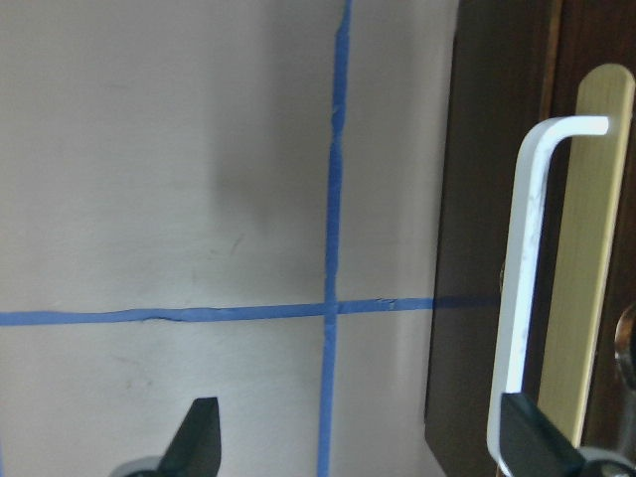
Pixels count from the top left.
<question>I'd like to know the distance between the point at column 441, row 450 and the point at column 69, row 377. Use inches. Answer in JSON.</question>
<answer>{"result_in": 10.5}</answer>
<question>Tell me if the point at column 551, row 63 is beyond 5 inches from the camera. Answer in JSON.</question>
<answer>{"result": true}</answer>
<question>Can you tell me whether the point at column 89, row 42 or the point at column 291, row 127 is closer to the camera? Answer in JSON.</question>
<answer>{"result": "point at column 89, row 42"}</answer>
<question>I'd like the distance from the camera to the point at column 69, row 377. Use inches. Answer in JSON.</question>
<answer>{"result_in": 11.6}</answer>
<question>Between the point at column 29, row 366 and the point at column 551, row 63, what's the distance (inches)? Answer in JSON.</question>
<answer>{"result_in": 13.5}</answer>
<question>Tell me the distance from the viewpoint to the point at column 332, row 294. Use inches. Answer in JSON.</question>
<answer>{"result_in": 13.2}</answer>
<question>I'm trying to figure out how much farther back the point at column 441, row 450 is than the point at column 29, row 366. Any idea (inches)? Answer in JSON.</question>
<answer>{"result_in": 2.2}</answer>
